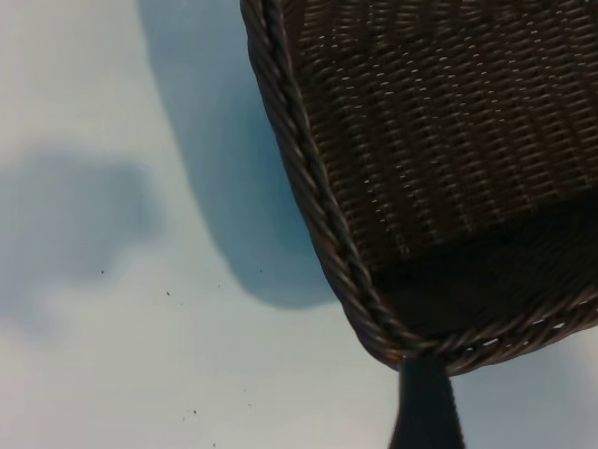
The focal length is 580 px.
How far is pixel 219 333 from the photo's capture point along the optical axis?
0.338 metres

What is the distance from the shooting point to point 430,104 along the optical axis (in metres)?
0.384

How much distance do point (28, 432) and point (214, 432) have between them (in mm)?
94

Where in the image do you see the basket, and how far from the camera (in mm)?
(323, 204), 254 mm

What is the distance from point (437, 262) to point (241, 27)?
7.76 inches

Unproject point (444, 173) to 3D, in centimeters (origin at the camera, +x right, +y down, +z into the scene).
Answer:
(9.6, -3.4, 37.8)

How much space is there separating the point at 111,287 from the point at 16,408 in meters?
0.074

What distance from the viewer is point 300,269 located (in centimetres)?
35.5

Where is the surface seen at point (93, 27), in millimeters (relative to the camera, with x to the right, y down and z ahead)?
(-124, -120, 354)

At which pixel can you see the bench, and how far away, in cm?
(89, 339), 32.2 cm

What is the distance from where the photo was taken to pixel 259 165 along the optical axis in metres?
0.362

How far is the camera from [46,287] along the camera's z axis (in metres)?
0.322

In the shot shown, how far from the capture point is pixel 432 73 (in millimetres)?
389

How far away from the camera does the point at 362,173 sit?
36.8 centimetres

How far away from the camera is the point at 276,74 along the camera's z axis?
0.256m
